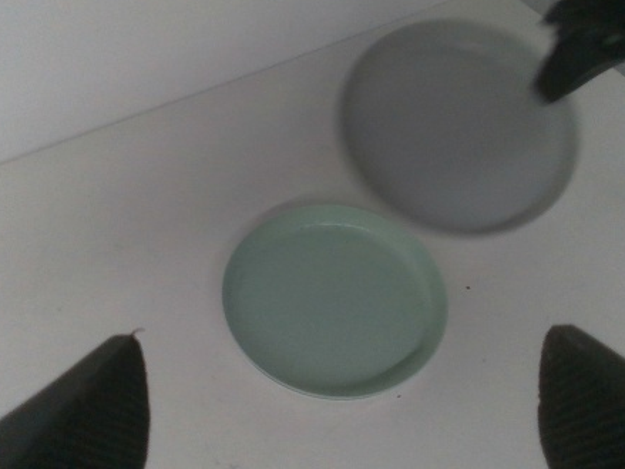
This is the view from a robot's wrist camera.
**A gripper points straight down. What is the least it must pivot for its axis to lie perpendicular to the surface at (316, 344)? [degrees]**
0

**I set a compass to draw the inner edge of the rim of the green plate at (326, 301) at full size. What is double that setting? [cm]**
16.9

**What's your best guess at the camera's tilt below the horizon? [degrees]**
53

